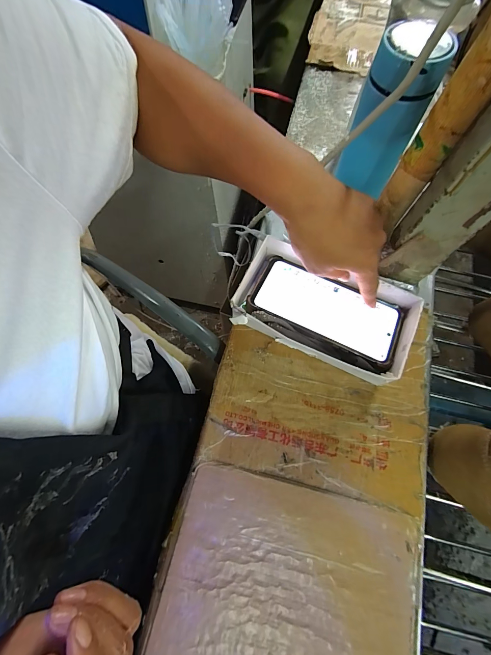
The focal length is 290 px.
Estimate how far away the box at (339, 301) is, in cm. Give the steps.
Edges: (243, 276), (411, 346)
Physical size ≈ 20.8 cm
Size in pixels = √((411 − 243)² + (346 − 276)²) = 182 px
Depth = focal length × physical size / size in pixels = 290 × 20.8 / 182 = 33.1 cm
